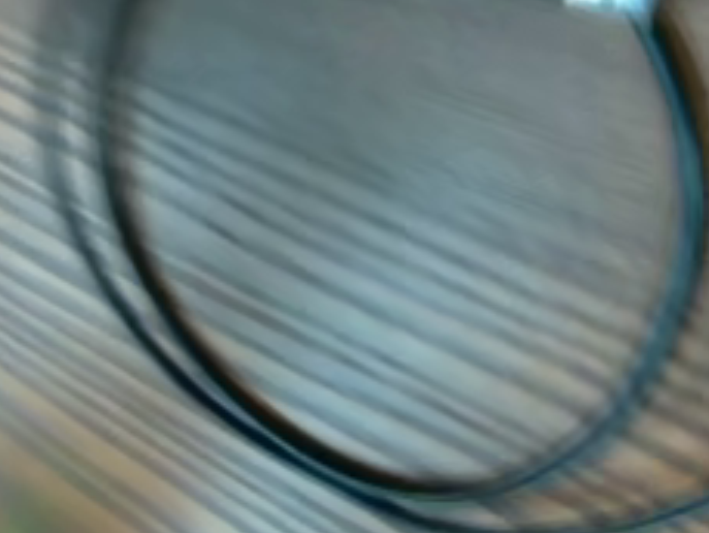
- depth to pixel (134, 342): 22.4 cm
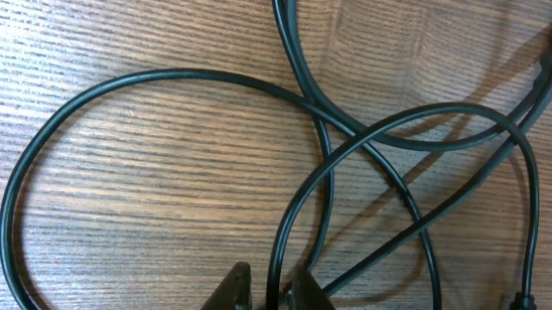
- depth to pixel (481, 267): 16.0 cm
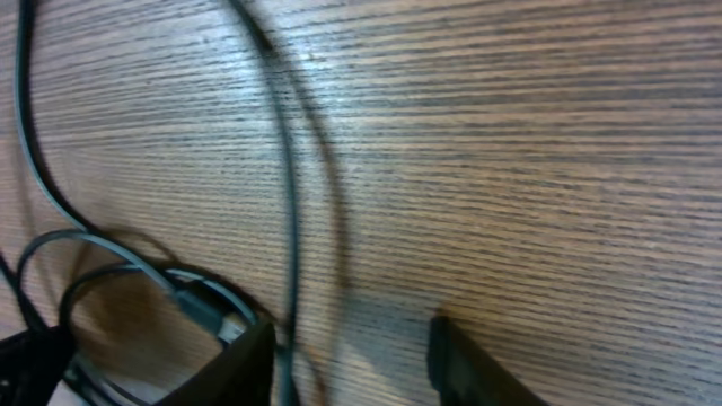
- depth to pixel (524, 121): 7.6 cm
